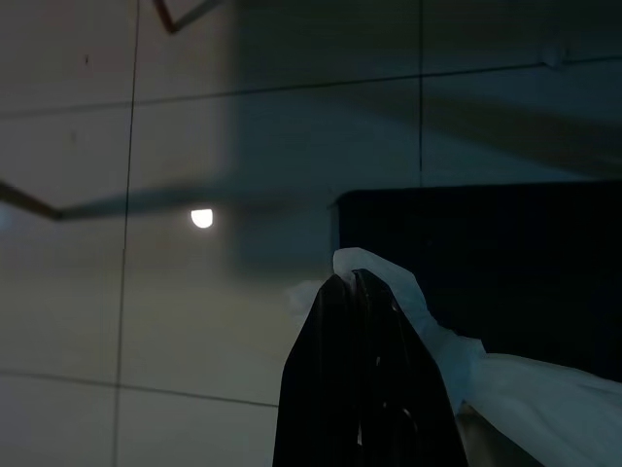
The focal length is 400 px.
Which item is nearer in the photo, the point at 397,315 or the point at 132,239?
the point at 397,315

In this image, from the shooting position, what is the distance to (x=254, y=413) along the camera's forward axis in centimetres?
69.1

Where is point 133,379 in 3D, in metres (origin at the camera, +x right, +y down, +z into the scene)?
(-0.364, 0.290, 0.766)

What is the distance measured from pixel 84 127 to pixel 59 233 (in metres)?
0.232

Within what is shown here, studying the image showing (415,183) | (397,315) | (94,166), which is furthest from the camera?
(94,166)

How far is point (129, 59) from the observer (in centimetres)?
81.0

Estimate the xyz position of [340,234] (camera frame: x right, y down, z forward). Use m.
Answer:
(0.040, 0.003, 0.676)

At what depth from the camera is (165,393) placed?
0.746 meters

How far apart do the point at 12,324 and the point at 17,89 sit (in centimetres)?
52.8

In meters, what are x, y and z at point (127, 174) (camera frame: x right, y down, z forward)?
(-0.392, -0.122, 0.801)

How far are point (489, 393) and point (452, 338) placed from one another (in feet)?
0.058

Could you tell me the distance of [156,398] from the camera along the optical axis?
2.462 ft

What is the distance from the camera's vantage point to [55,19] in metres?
0.863

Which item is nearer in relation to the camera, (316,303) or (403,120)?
(316,303)

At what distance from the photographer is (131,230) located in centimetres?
79.0

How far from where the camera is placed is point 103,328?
31.04 inches

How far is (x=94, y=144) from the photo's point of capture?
2.701 ft

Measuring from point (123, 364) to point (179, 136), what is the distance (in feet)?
1.537

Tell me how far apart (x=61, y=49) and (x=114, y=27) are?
0.141 meters

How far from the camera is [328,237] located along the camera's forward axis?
681 mm

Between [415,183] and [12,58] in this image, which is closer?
[415,183]

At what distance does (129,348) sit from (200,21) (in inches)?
26.43

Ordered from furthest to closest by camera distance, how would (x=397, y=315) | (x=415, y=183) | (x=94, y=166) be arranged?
1. (x=94, y=166)
2. (x=415, y=183)
3. (x=397, y=315)
